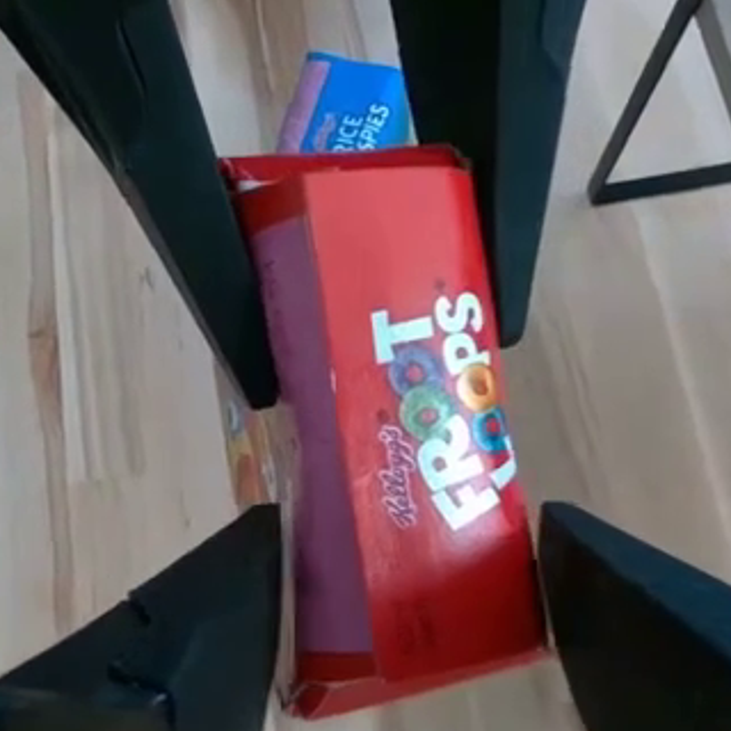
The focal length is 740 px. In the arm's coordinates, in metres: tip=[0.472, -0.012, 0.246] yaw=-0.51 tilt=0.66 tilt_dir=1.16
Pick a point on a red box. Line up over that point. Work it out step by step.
Red box: pixel (419, 617)
Spot straight below the gripper: (422, 530)
Offset right in the image ~ -0.001 m
Offset up in the image ~ -0.013 m
Image right, in the arm's axes = (cos(yaw), sin(yaw)) = (cos(-0.51), sin(-0.51)) = (0.873, -0.488)
Image up, in the arm's axes = (-sin(yaw), cos(yaw)) = (0.488, 0.873)
Move = offset right * image right + offset up * image up = -0.001 * (0.873, -0.488) + (-0.013) * (0.488, 0.873) = (-0.007, -0.011) m
Target = tip + move = (0.472, -0.012) + (-0.007, -0.011) = (0.465, -0.023) m
Length of the move = sqrt((-0.007)**2 + (-0.011)**2) = 0.013 m
Already lined up (within 0.02 m)? 0.013 < 0.02, so yes
